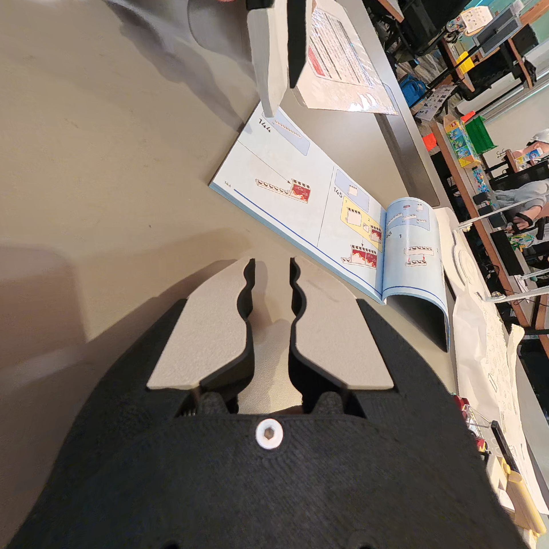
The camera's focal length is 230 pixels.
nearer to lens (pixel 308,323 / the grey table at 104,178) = pixel 308,323
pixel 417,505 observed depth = 0.041 metres
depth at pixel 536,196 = 1.460 metres
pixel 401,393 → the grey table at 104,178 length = 0.163 metres
